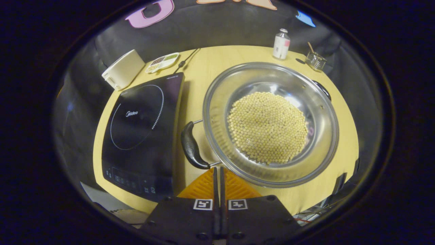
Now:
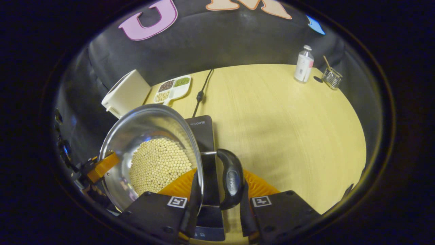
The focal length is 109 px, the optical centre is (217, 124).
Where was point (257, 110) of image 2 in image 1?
hidden
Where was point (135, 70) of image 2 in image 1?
[133, 50]
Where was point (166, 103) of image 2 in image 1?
[154, 71]
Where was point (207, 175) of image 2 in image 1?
[168, 109]
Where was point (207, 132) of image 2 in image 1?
[178, 82]
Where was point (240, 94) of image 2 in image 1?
[216, 64]
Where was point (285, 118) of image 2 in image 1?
hidden
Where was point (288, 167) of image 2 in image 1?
[251, 117]
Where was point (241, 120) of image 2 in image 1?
[211, 79]
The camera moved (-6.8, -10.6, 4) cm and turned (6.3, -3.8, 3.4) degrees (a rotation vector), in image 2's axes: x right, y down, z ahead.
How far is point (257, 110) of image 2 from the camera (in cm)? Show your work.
Same point in image 1: hidden, so can't triangulate
Depth by eye ≈ 28.8 cm
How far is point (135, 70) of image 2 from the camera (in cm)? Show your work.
Same point in image 1: (133, 50)
Lens distortion: too large to triangulate
Depth by eye ≈ 32.7 cm
